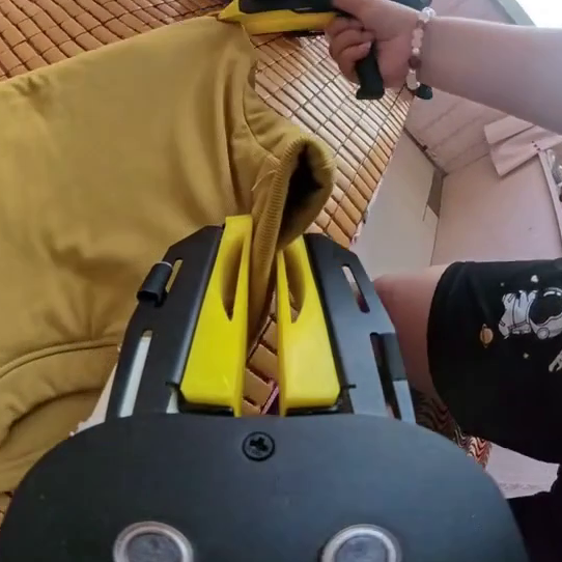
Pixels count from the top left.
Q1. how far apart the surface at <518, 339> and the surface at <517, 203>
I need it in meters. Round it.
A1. About 1.33 meters.

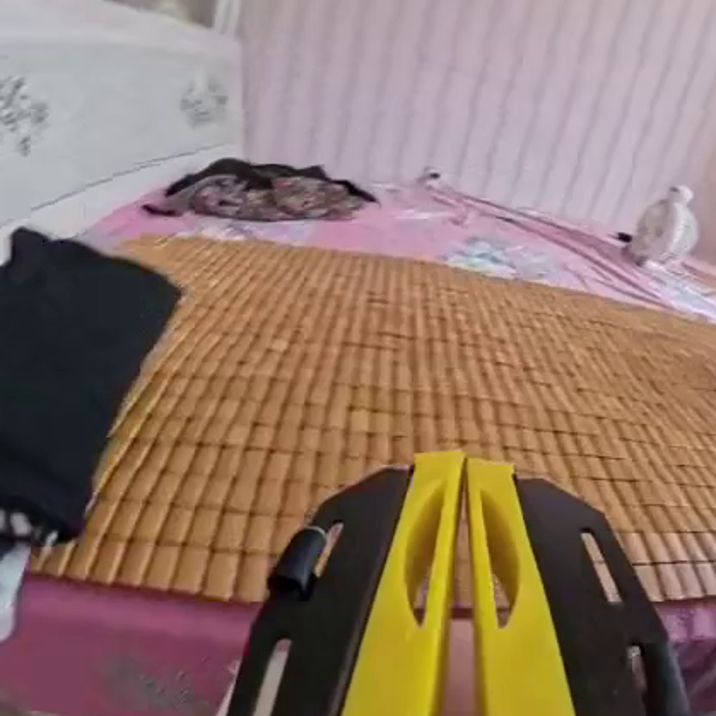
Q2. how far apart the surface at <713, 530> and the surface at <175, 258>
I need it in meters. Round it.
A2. About 1.01 meters.

